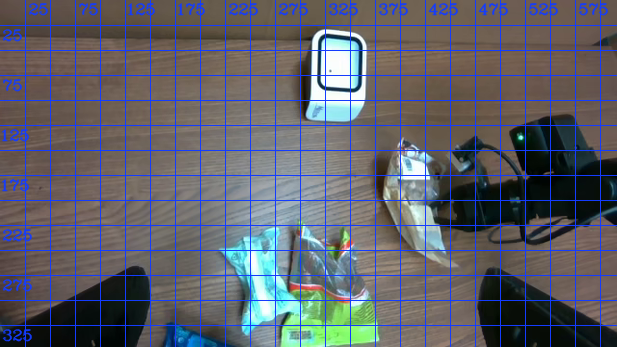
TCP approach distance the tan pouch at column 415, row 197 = 35.0 cm
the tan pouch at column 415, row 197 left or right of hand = Right
